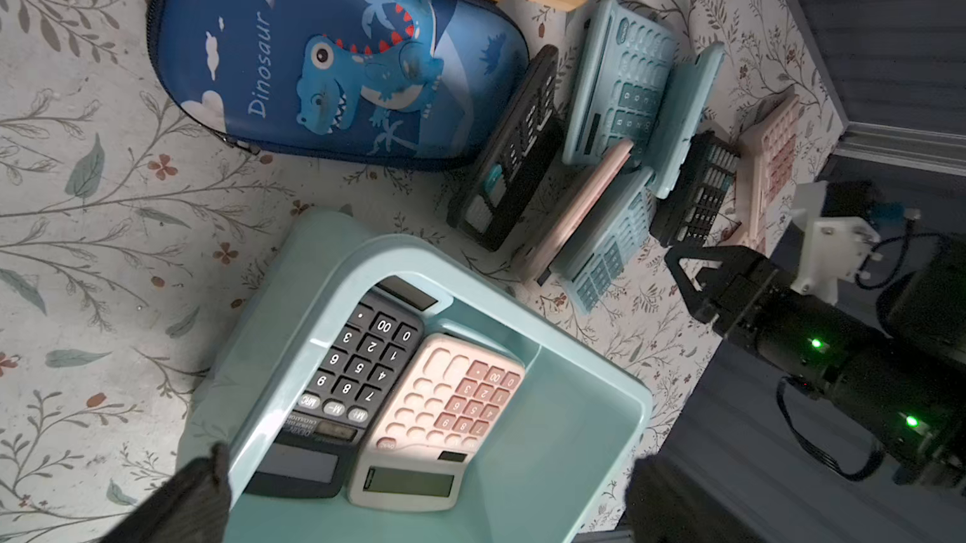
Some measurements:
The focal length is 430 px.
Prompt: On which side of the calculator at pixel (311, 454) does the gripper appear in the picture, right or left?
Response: Right.

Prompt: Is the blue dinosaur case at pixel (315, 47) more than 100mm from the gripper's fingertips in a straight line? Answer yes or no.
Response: Yes.

